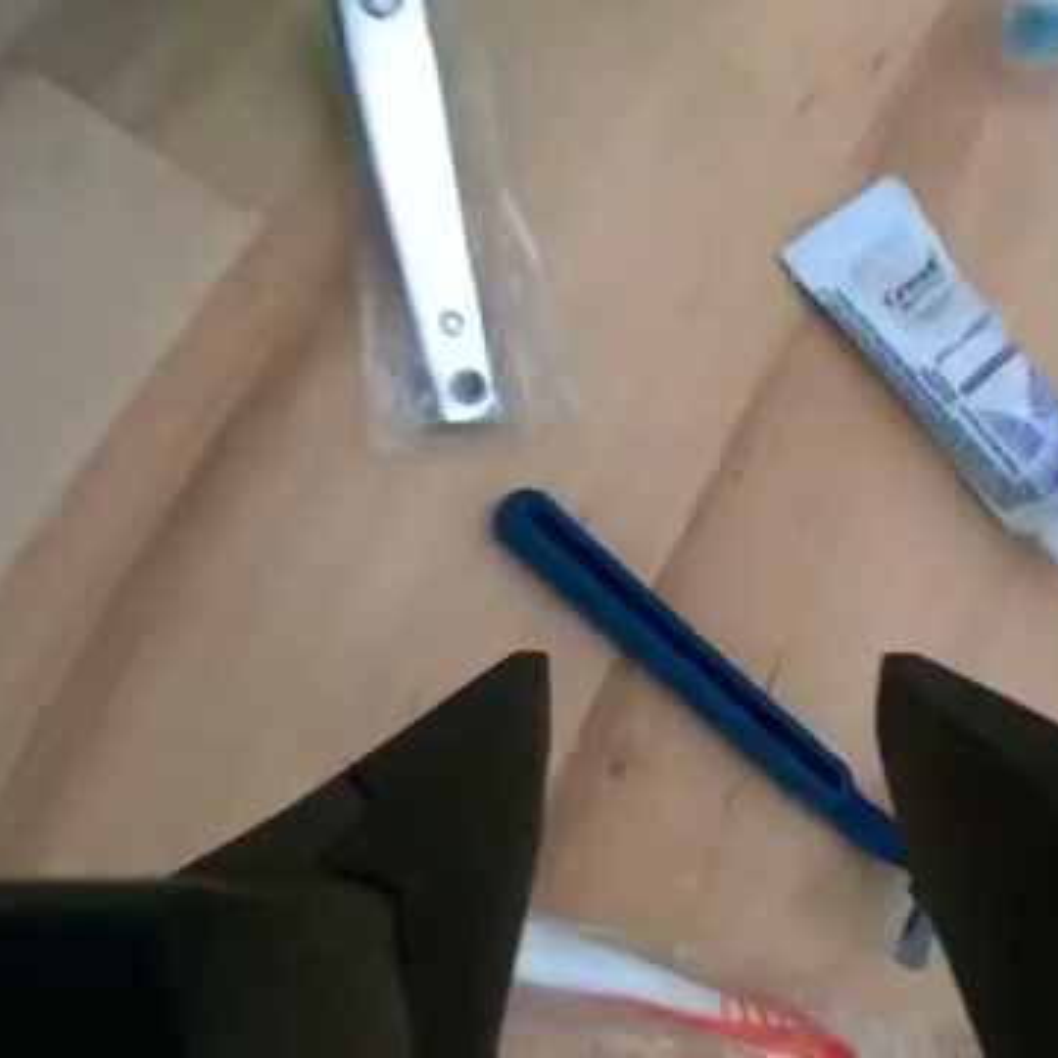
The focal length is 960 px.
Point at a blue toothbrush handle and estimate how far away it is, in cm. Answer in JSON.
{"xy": [545, 539], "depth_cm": 16.9}
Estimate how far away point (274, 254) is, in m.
0.16
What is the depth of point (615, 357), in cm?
18.4
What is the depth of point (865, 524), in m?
0.20
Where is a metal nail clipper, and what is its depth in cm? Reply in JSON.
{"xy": [454, 318], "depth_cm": 16.9}
